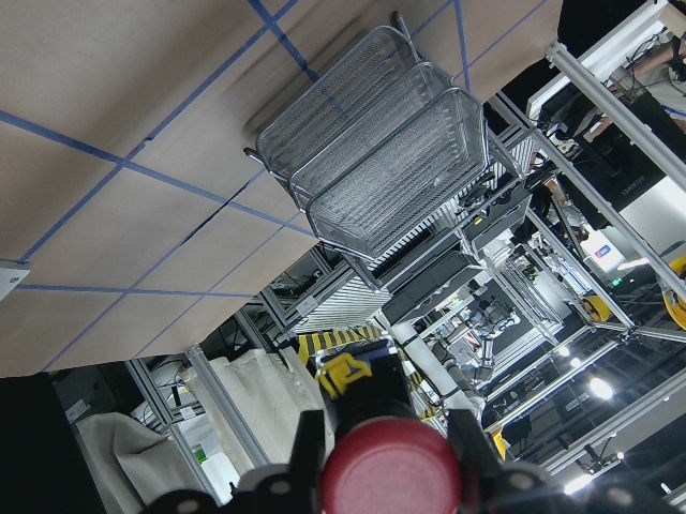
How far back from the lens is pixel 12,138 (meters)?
0.475 m, roughly.

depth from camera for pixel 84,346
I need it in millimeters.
946 mm.

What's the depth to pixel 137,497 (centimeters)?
That's 209.3 cm.

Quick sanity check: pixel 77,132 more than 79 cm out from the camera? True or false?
False.

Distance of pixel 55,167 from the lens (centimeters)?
Its depth is about 53.7 cm.

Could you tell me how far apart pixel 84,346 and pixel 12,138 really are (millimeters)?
It's about 578 mm.

